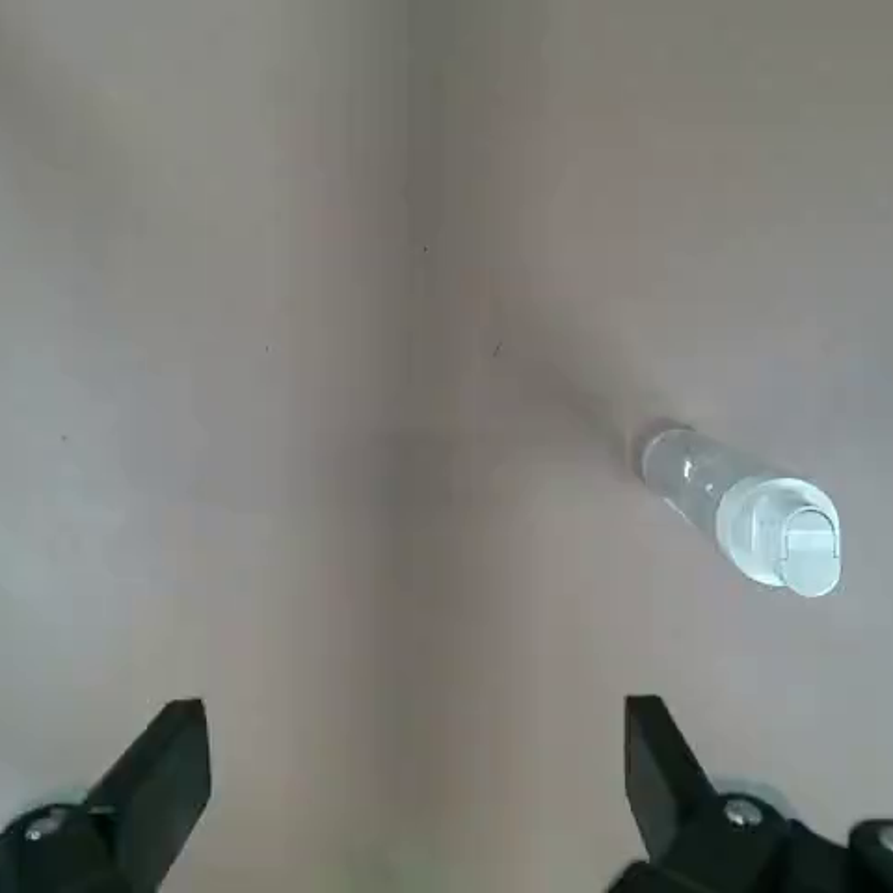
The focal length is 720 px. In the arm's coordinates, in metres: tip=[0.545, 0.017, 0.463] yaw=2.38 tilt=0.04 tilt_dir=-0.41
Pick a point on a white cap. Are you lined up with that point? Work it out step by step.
White cap: pixel (776, 521)
Where the gripper would land: (476, 443)
Offset right in the image ≈ 0.160 m
Offset up in the image ≈ -0.011 m
Image right, in the arm's axes = (cos(yaw), sin(yaw)) = (cos(2.38), sin(2.38)) = (-0.724, 0.690)
Image up, in the arm's axes = (-sin(yaw), cos(yaw)) = (-0.690, -0.724)
Move = offset right × image right + offset up × image up = 0.160 × (-0.724, 0.690) + (-0.011) × (-0.690, -0.724) = (-0.108, 0.118) m
Goal = tip + move = (0.545, 0.017) + (-0.108, 0.118) = (0.437, 0.135) m
Distance to move = √((-0.108)² + 0.118²) = 0.160 m
Lined up (within 0.02 m)? 0.160 ≥ 0.02, so no
